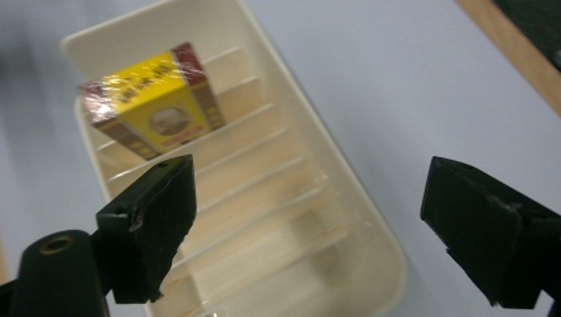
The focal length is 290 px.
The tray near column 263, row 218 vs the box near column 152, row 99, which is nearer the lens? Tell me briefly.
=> Closer: the box
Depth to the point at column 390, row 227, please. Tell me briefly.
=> 24.2 centimeters, roughly.
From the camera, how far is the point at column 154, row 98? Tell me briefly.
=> Its depth is about 14.0 centimeters.
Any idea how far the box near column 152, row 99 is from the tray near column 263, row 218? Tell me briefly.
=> 12.3 centimeters
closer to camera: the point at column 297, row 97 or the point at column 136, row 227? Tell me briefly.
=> The closer one is the point at column 136, row 227.
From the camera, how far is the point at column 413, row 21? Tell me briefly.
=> I'd estimate 31.3 centimeters.
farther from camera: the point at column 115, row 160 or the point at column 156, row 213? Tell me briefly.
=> The point at column 115, row 160 is further.
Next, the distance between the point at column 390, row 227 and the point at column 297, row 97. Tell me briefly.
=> 14.3 centimeters or so.
